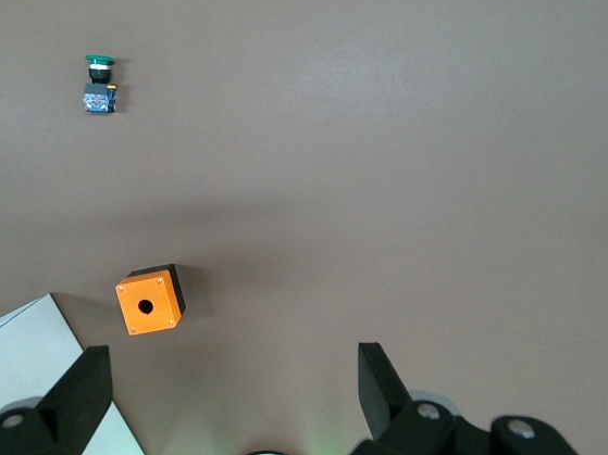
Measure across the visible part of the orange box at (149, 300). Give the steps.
Real span ≈ 8.9 cm
Edges: (121, 308), (181, 292)
Span in the image = √((181 - 121)² + (308 - 292)²) = 62 px
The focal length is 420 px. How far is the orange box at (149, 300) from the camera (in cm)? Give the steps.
Depth = focal length · real span / span in the image = 420 · 8.9 / 62 = 60.3 cm
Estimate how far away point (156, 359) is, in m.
0.69
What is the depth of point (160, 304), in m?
0.60
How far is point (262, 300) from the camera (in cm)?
65.7
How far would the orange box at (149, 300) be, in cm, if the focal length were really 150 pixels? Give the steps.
Depth = focal length · real span / span in the image = 150 · 8.9 / 62 = 21.5 cm
